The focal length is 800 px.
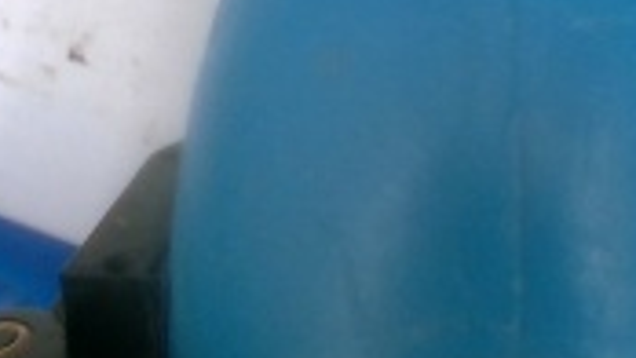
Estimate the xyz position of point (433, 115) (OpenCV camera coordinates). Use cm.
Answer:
(1.0, -0.5, 6.8)

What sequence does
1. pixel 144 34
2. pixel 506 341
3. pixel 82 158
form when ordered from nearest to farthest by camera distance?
pixel 506 341 → pixel 144 34 → pixel 82 158

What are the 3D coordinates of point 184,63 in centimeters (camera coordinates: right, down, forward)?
(-5.1, -4.5, 31.2)

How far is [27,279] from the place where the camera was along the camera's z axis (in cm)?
31.3

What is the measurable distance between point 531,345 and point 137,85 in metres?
0.276

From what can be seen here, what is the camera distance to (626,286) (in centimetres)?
6.3

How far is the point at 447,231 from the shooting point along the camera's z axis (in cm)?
6.5

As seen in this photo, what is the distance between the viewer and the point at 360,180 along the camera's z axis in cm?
6.8

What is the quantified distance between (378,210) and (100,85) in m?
0.272

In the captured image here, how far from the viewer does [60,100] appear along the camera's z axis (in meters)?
0.325

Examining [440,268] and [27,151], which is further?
[27,151]

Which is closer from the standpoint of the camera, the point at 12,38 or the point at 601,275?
the point at 601,275

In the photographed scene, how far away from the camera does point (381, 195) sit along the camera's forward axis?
6.7 centimetres

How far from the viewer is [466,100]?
6.7 cm

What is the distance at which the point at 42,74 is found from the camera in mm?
323

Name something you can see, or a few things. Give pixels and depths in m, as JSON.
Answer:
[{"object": "blue bottle", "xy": [506, 129], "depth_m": 0.066}]
